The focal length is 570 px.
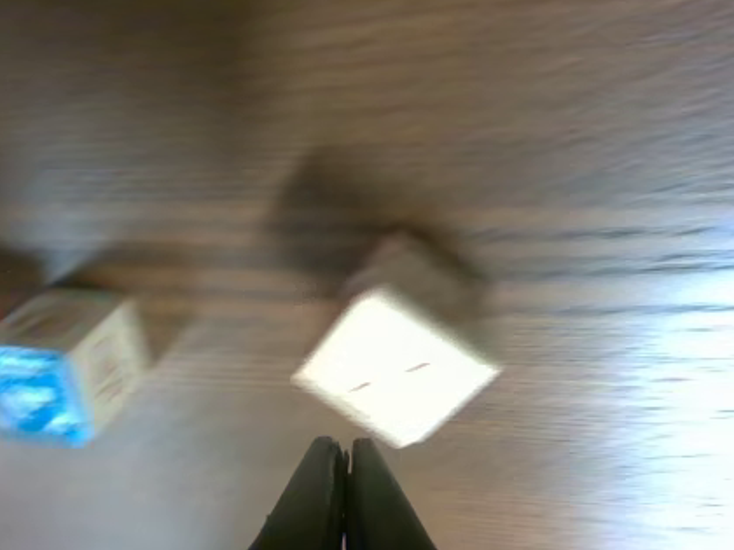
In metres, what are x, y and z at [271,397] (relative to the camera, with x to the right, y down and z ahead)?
(-0.029, 0.037, 0.171)

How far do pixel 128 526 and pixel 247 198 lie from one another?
15.6 centimetres

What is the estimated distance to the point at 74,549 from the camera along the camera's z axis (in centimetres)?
23.6

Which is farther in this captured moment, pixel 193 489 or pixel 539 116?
pixel 193 489

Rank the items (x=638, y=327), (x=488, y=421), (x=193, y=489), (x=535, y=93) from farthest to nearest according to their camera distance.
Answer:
1. (x=193, y=489)
2. (x=488, y=421)
3. (x=638, y=327)
4. (x=535, y=93)

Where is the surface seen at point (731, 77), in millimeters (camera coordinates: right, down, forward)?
(69, -38, 109)

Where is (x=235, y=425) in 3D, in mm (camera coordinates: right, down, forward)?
(-42, 48, 180)

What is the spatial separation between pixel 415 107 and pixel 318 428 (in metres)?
0.10

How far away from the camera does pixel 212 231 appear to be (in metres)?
0.15

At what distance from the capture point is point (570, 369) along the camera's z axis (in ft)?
0.48

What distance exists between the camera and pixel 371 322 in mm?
114

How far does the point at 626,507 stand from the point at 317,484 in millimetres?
126

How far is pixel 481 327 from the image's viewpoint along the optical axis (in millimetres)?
146

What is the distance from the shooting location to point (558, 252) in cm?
13.2

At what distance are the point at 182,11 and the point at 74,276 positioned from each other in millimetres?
86

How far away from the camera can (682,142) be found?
4.58 inches

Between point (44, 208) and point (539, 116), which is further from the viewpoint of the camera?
point (44, 208)

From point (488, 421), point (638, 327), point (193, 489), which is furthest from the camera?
point (193, 489)

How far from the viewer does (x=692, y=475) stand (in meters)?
0.15

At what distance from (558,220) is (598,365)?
41mm

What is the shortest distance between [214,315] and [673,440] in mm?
127

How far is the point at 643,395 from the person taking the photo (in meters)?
0.15

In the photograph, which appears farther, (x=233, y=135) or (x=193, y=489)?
(x=193, y=489)
